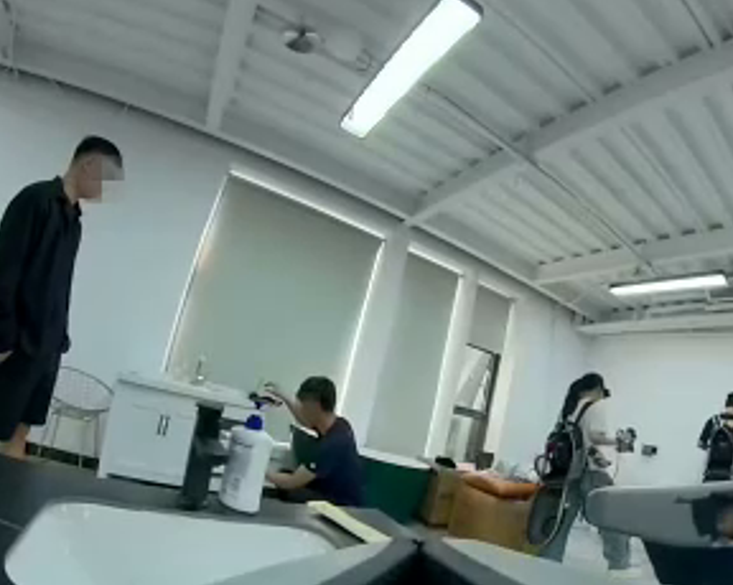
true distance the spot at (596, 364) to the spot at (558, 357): 2.2 feet
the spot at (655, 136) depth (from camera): 6.6 feet
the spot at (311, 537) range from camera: 1.8 feet
